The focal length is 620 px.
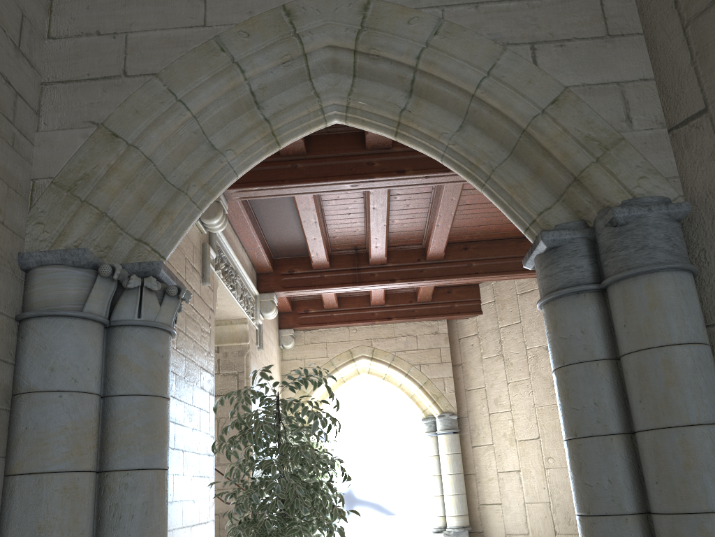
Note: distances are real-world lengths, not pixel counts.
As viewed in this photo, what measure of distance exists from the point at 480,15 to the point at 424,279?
4.21 meters

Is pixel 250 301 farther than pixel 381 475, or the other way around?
pixel 381 475

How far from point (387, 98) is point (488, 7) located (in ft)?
1.55

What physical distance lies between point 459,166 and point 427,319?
559 cm

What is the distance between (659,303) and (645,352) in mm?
150

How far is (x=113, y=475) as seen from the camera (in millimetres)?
1900

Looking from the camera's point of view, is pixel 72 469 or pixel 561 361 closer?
pixel 72 469

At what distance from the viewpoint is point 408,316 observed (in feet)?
25.5

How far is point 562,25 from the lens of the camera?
7.16 feet

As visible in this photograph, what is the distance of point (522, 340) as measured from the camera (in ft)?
23.8

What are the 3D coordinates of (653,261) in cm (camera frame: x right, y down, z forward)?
(90, -11, 189)

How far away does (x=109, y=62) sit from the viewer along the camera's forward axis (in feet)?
7.19

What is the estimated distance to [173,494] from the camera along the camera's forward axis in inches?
129

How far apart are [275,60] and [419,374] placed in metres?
5.86

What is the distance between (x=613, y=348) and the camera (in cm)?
198

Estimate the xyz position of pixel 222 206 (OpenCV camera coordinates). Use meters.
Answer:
(-0.92, -0.62, 4.21)

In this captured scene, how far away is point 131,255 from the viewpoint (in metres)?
2.14

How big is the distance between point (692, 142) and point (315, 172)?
2.58m

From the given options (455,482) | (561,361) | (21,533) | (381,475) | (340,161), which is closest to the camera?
(21,533)

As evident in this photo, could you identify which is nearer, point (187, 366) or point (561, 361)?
point (561, 361)

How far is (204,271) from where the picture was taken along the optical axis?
421cm

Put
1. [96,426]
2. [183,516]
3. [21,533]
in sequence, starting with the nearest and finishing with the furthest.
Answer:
[21,533] → [96,426] → [183,516]

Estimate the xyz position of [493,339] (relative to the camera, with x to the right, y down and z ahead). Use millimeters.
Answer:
(1661, 514, 7565)
